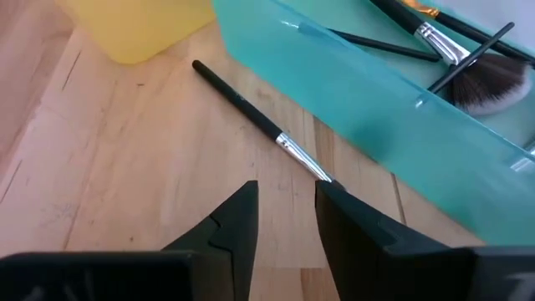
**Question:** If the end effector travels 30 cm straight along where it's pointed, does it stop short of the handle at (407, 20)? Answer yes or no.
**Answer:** No

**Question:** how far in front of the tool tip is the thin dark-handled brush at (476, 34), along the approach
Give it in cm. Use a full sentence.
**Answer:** Ignoring sideways offset, the thin dark-handled brush at (476, 34) is ahead of the fingertips along the gripper's pointing direction by 12.2 cm.

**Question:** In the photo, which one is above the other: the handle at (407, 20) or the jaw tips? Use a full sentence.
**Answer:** In the photo, the handle at (407, 20) is above the jaw tips.

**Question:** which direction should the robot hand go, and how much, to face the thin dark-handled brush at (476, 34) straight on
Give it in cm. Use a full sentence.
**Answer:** Aligning the claw with the thin dark-handled brush at (476, 34) in the end effector's frame takes 14.5 cm right and 6.4 cm up.

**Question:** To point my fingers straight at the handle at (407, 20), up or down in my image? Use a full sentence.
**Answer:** In this camera frame, the fingers aim at the handle at (407, 20) once they move up.

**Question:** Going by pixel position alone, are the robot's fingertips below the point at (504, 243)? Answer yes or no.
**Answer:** No.

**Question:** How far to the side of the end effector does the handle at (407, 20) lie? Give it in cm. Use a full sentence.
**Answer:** The left/right gap between the gripper fingers and the handle at (407, 20) measures 9.6 cm right.

